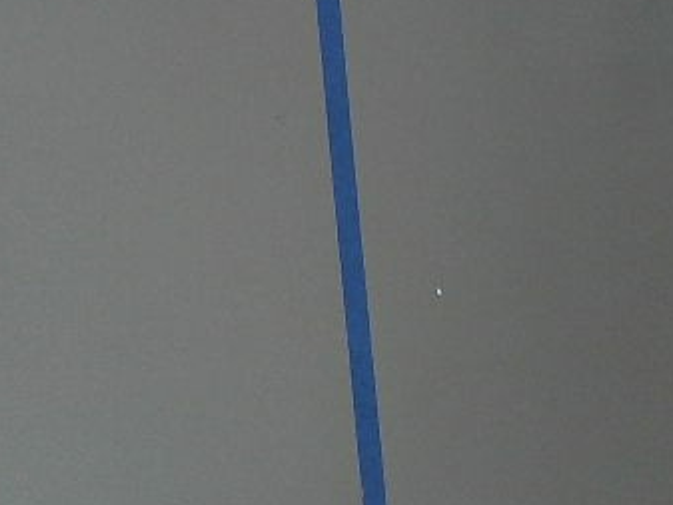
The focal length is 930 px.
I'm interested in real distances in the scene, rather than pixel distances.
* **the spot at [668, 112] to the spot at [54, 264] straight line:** 0.27 metres
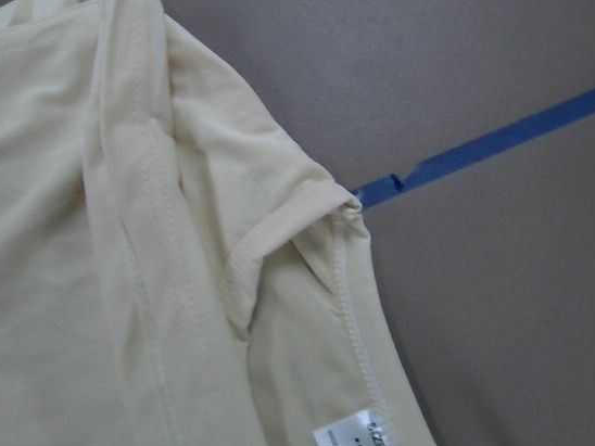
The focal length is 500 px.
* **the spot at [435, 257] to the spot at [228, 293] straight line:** 0.09 metres
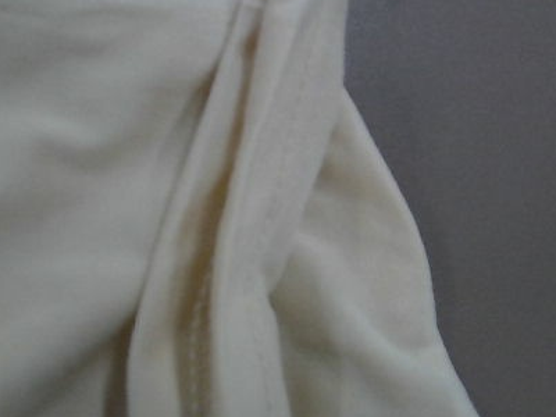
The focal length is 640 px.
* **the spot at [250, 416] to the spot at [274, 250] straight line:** 0.04 metres
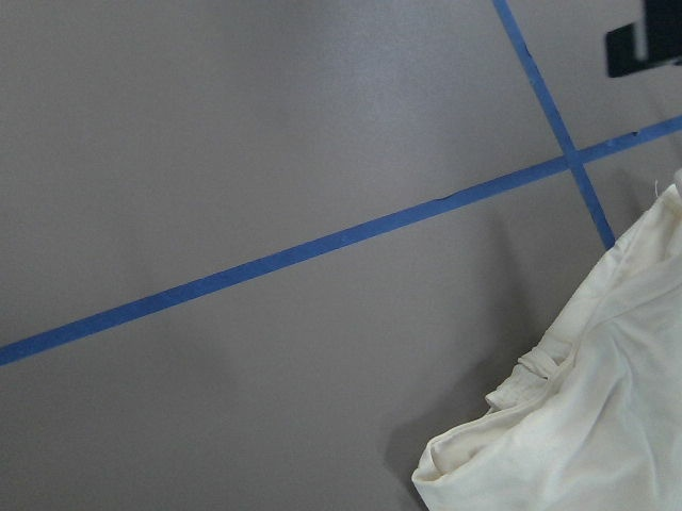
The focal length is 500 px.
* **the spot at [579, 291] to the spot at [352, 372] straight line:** 0.15 metres
